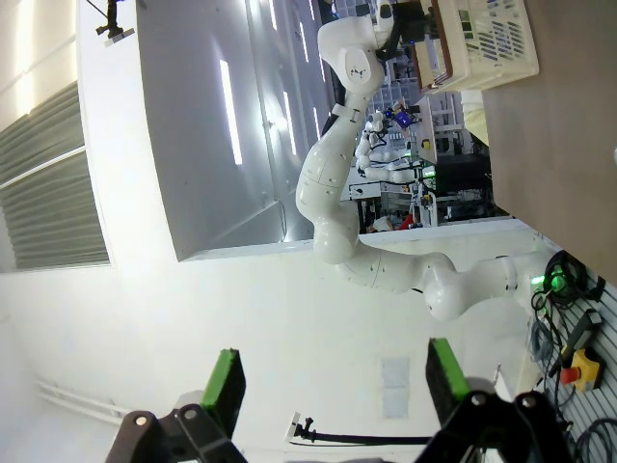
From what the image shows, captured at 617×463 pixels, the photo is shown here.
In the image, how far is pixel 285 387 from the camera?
224.9 cm

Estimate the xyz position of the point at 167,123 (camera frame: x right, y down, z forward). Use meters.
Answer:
(-1.028, -0.819, 2.225)

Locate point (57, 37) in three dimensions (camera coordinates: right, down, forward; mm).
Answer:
(-2246, -1782, 2072)

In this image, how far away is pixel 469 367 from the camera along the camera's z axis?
6.378 feet

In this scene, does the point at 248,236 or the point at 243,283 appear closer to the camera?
the point at 243,283

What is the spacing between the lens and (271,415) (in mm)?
2355

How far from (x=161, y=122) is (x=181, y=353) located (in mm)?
1671

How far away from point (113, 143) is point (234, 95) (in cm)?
149.3

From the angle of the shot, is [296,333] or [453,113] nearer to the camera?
[296,333]

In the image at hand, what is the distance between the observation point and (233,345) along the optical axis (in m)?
2.248

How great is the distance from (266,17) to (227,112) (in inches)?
75.35

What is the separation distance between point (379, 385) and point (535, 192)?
178.7 centimetres

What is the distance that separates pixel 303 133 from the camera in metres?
5.154

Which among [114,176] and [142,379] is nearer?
[114,176]

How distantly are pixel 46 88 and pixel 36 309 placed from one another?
2141 millimetres

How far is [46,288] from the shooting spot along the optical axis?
256.6cm

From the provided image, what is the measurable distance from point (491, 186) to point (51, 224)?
3.979 m

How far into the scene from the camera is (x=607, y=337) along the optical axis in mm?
516

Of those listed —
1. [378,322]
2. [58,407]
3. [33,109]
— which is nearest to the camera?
[378,322]

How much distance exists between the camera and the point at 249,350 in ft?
7.312

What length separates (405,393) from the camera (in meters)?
2.090

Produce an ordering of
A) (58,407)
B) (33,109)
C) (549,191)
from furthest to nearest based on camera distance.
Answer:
(58,407), (33,109), (549,191)

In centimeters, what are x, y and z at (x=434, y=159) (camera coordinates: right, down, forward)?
(96.5, -64.2, 262.4)
